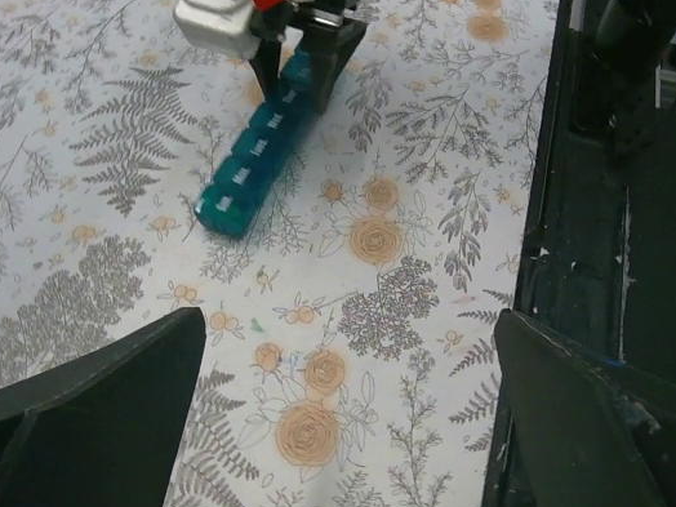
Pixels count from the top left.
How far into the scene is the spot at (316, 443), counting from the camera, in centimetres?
Close to 31.5 cm.
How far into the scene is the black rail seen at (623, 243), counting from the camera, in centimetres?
Close to 37.7 cm.
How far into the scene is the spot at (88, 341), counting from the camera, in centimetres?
Close to 34.6 cm.
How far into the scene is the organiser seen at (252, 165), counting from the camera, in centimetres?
Close to 38.1 cm.
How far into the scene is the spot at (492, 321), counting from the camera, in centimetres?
Close to 35.0 cm.
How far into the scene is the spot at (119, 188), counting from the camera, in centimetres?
Close to 40.2 cm.
